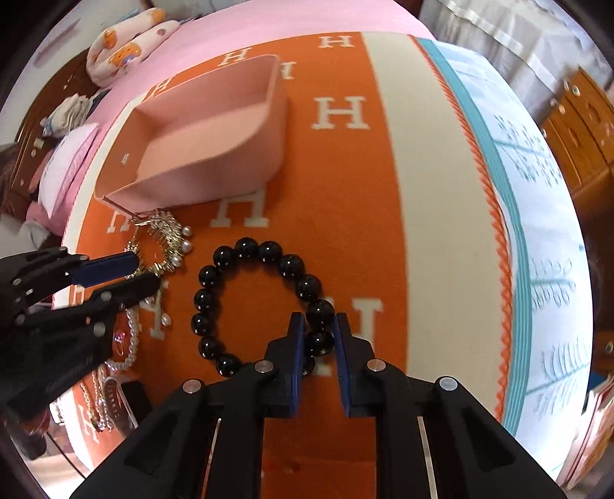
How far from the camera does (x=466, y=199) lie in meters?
0.136

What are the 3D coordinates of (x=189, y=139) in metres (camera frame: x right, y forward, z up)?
(-0.123, 0.181, 0.119)

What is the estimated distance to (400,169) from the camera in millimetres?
147

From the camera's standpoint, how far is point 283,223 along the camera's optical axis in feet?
0.480

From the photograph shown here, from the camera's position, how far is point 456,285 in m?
0.123

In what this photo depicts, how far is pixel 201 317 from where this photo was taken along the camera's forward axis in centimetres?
13.0

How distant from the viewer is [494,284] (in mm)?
119

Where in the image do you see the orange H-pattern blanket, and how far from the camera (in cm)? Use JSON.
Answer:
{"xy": [345, 214], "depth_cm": 14.3}

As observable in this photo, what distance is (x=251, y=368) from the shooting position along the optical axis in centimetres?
7.6

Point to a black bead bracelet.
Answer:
[261,303]

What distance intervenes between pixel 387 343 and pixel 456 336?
43mm

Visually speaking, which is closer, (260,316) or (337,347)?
(337,347)

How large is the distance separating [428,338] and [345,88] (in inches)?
8.54

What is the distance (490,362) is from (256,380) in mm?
136

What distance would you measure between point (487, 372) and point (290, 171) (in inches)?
7.41

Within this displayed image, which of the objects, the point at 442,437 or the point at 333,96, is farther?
the point at 333,96

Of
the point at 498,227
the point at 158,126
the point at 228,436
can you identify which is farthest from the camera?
the point at 158,126

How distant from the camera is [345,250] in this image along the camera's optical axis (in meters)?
0.137

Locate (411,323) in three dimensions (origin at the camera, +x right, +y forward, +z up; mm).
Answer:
(53, 122, -34)
